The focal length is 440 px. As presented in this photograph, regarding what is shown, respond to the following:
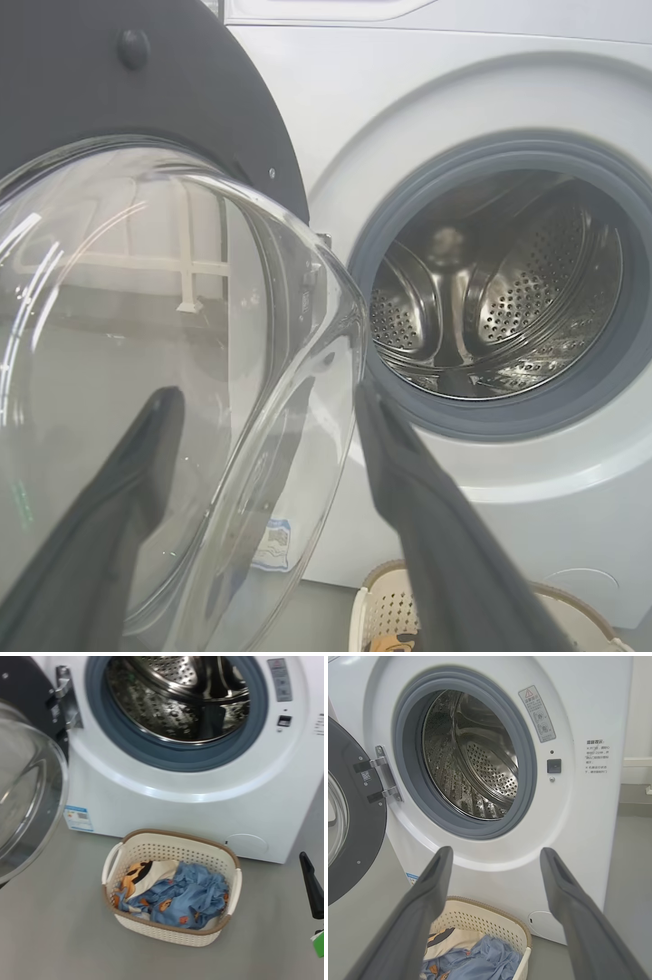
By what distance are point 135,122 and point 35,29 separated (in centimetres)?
5.2

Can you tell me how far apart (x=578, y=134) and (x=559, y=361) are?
0.244 metres

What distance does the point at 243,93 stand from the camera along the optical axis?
0.278 m

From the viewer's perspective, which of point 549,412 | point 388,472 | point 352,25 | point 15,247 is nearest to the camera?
point 388,472

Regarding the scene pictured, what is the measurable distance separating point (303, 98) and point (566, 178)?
0.861 feet

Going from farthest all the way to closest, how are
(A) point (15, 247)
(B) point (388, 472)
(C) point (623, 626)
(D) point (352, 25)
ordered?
(C) point (623, 626) → (D) point (352, 25) → (A) point (15, 247) → (B) point (388, 472)

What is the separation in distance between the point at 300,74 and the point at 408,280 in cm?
44.2

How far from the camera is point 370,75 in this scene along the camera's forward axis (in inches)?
16.00

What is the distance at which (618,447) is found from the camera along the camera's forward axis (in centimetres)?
54.0

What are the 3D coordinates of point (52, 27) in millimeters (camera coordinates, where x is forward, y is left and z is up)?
(156, 100, 110)

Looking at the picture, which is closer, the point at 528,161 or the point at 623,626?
the point at 528,161

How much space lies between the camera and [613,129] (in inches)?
16.80

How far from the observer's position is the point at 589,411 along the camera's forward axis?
531 mm

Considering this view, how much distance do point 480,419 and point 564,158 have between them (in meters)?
0.295

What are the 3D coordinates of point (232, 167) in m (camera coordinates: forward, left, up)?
(0.278, 0.058, 0.099)

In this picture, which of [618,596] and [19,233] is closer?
[19,233]

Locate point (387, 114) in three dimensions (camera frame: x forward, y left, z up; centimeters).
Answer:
(42.5, -5.5, 19.4)

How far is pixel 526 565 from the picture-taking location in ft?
1.962

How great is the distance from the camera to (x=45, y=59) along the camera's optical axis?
0.155 metres

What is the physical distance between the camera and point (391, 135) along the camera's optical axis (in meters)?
0.441

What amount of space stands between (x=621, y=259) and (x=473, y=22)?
27.4 cm

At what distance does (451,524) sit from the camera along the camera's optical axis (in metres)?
0.069

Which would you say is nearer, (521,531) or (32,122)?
(32,122)
